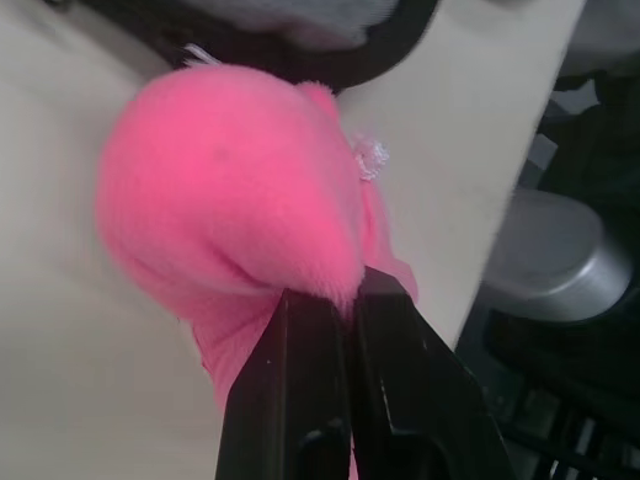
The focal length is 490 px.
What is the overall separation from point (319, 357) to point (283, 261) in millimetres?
17

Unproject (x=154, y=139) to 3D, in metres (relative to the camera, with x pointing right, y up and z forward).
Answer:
(-0.027, 0.016, 0.076)

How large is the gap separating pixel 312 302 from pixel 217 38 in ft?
0.274

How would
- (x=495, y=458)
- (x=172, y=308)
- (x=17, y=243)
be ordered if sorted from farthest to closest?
(x=17, y=243) → (x=172, y=308) → (x=495, y=458)

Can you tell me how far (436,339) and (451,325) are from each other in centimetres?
9.9

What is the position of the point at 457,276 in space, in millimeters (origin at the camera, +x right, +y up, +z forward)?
(46, -12, 166)

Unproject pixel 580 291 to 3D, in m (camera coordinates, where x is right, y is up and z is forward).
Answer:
(0.159, -0.031, 0.303)

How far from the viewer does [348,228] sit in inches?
3.13

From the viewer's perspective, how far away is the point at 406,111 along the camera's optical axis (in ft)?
0.544

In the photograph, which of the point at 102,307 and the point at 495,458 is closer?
the point at 495,458

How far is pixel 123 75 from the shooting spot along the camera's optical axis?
13.7cm

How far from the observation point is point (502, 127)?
18.1 cm

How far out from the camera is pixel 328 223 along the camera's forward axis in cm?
7.6

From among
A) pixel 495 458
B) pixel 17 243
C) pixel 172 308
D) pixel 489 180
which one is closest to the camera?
pixel 495 458

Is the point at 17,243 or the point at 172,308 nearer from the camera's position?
the point at 172,308

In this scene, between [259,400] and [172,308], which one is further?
[172,308]

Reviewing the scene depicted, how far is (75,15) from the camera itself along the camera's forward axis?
135mm

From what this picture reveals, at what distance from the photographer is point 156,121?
77 millimetres

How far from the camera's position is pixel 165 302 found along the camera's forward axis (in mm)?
88

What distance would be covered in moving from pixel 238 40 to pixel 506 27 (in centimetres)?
11.6

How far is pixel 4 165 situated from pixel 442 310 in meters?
0.138

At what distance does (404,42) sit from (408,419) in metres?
0.113

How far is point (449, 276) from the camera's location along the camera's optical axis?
0.165 meters
